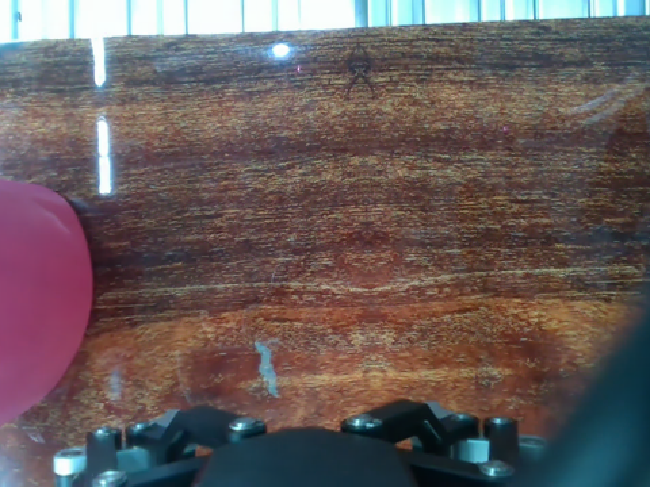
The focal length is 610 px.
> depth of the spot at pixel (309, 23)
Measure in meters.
The camera is 0.426 m from the spot at pixel (309, 23).
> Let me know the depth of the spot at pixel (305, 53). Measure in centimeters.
Its depth is about 42.4 cm.
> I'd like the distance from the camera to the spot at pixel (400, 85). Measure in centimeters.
It's roughly 42.7 cm from the lens.
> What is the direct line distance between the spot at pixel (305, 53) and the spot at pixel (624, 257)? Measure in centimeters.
26.5 cm
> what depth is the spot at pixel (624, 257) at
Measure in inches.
Roughly 17.0 in.
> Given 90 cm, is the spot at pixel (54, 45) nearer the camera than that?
Yes.
